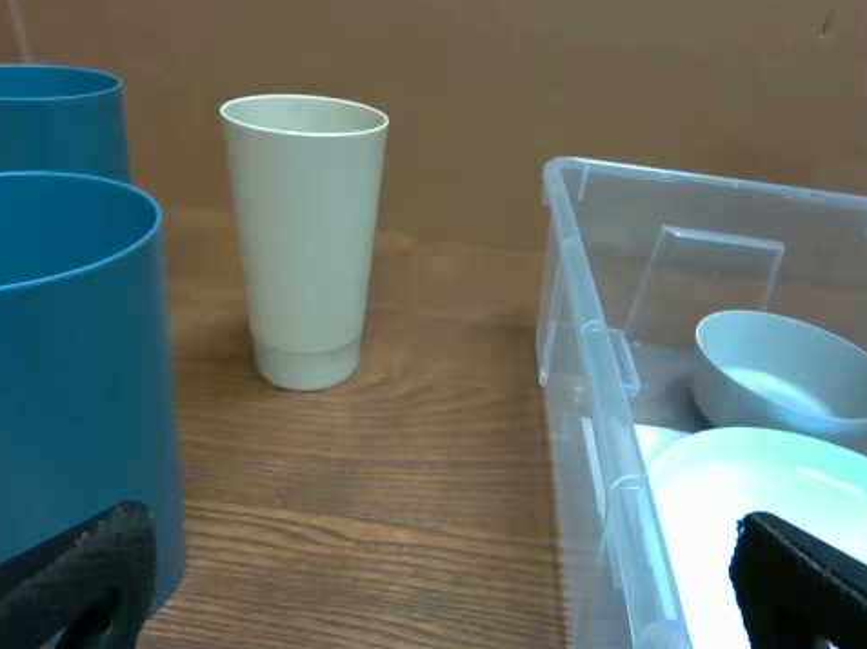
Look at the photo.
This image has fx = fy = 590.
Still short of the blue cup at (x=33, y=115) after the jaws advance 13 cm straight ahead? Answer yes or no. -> yes
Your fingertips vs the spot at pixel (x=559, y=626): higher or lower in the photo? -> higher
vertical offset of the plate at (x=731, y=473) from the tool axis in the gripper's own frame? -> down by 14.1 cm
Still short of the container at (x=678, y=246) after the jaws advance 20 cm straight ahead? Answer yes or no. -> yes
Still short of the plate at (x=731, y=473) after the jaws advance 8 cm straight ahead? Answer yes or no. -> yes
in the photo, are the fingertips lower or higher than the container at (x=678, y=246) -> lower
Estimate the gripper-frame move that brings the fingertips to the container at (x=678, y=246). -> right by 16.7 cm; down by 6.6 cm; forward by 33.9 cm
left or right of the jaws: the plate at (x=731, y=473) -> right
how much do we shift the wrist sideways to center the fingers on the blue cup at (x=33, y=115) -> left by 20.6 cm
